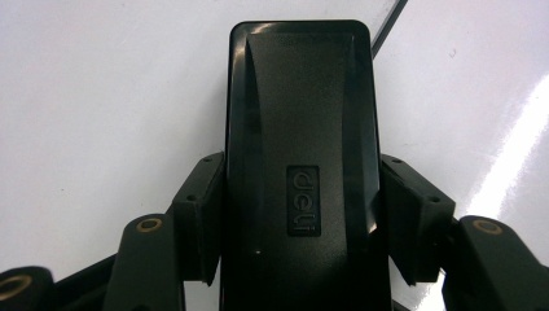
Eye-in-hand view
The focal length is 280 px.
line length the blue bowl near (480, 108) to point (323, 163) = No blue bowl in view
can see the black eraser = Yes
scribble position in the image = Not in frame
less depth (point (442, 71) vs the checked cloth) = No checked cloth in this image
